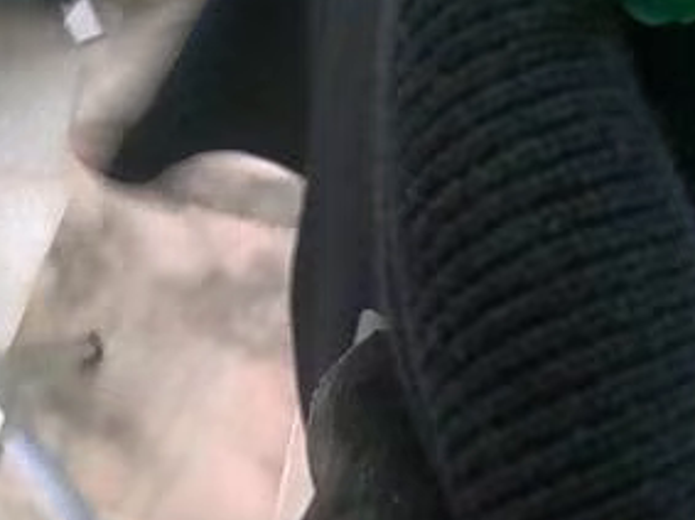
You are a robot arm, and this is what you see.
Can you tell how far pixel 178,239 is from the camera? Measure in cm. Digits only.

102.5

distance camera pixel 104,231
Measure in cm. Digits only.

104.9

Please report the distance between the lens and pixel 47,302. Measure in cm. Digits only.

100.2

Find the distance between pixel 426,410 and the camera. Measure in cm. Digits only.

6.2

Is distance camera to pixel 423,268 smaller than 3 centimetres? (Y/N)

N

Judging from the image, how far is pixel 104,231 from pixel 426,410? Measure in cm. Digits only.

102.0

